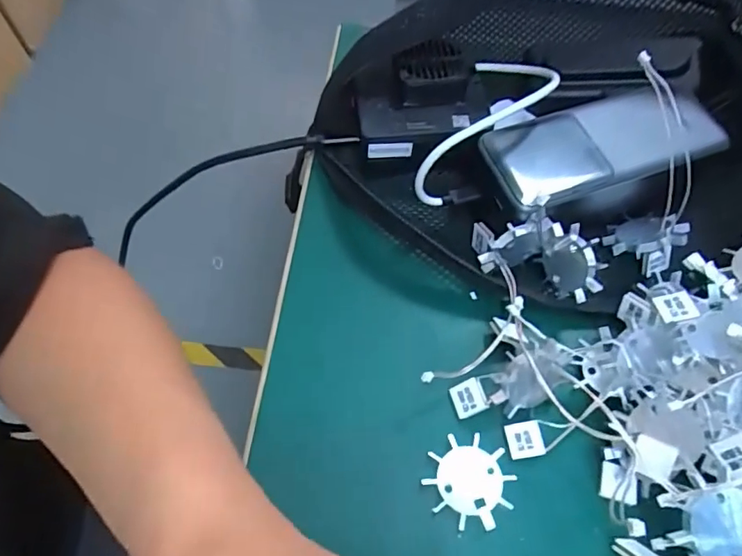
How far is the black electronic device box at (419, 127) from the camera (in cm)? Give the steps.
Edge pixels: (357, 114), (486, 114)
True span ≈ 7.7 cm
Span in the image = 486 - 357 = 129 px
Focal length ≈ 530 px
Depth = focal length × true span / span in the image = 530 × 7.7 / 129 = 31.6 cm
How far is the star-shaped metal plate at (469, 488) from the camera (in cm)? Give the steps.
Edge pixels: (462, 445), (462, 531)
True span ≈ 3.9 cm
Span in the image = 531 - 445 = 86 px
Depth = focal length × true span / span in the image = 530 × 3.9 / 86 = 24.0 cm
